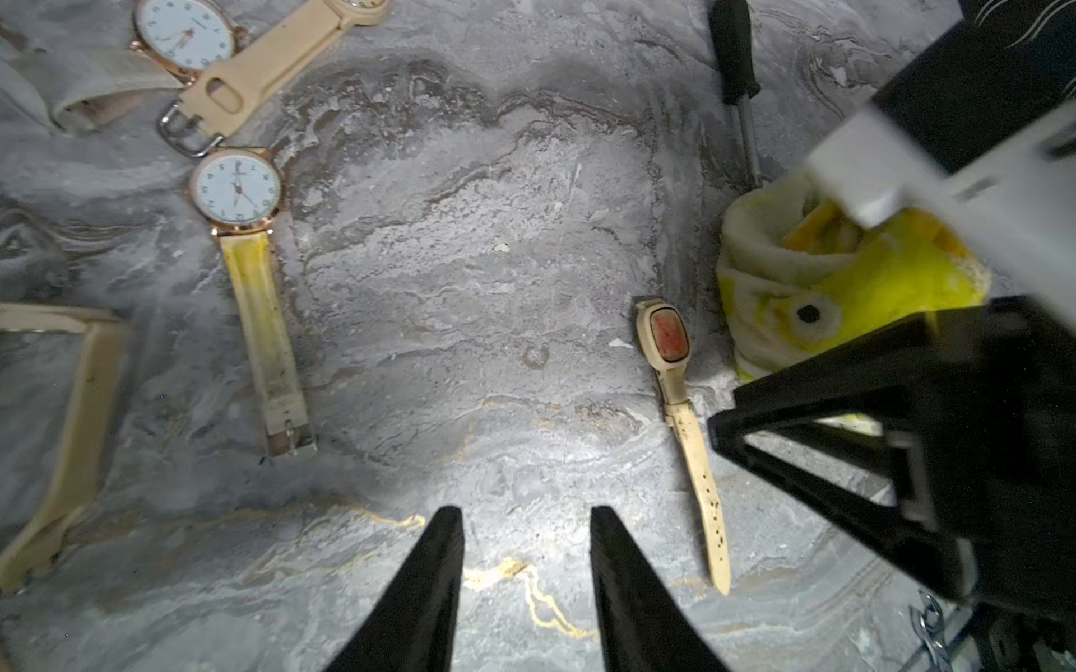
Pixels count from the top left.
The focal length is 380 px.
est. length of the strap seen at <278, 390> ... 81 mm.
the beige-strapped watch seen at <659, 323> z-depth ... 206 mm.
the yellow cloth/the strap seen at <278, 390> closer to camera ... The strap.
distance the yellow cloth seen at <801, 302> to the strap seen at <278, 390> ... 245 mm.
